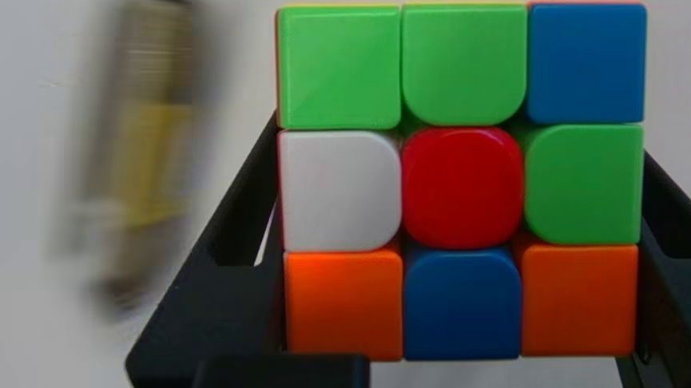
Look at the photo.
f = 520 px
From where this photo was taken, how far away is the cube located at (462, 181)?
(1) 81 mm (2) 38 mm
1
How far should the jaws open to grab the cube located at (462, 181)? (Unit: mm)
19 mm
